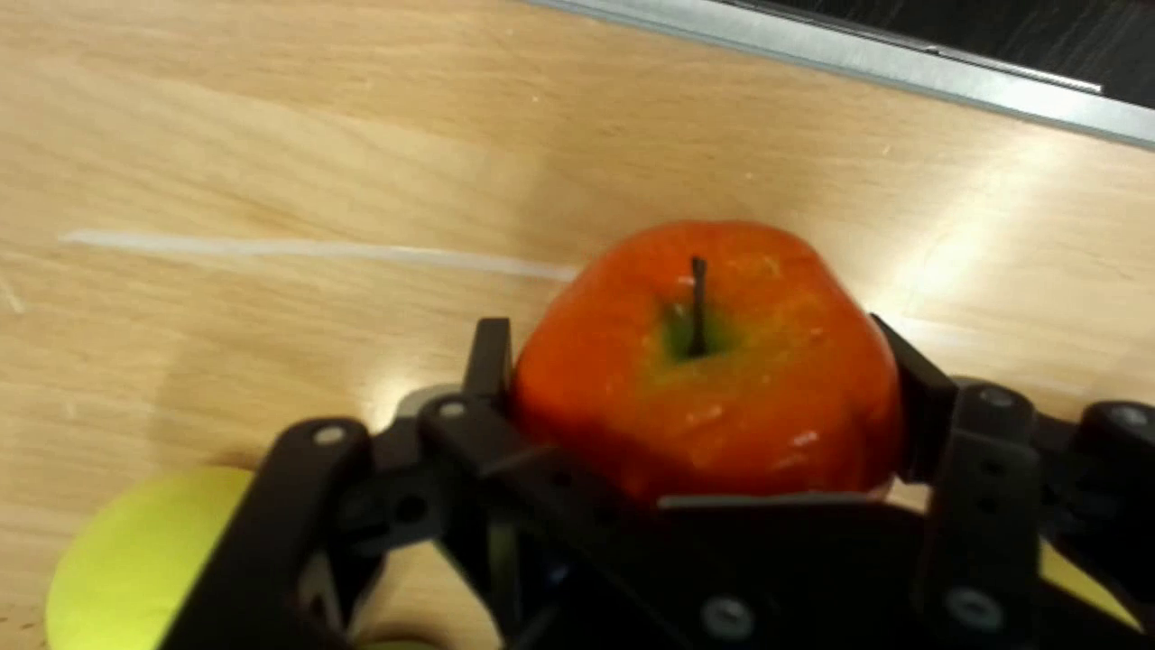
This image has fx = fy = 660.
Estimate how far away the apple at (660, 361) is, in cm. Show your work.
True size ~ 7.0 cm
Edge pixels: (515, 369), (889, 350)
Apparent size = sqrt((889 - 515)**2 + (369 - 350)**2) = 374 px
Depth = focal length * true size / apparent size = 660 * 7.0 / 374 = 12.4 cm
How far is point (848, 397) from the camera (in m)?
0.11
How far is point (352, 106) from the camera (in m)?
0.15
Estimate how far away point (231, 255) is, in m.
0.16
